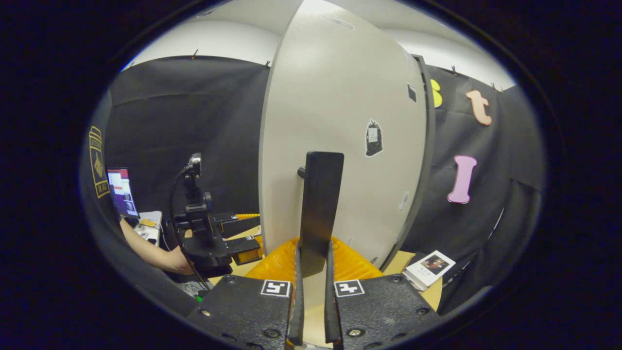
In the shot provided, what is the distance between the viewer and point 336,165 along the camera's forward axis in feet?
0.398

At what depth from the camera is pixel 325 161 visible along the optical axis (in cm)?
11.9

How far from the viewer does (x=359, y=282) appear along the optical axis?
6.5cm

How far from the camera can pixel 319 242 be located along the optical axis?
0.133 m

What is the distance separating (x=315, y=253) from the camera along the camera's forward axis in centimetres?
13.3

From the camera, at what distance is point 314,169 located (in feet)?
0.387

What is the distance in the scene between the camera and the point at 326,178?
122 mm

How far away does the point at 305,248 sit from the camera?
5.14 inches
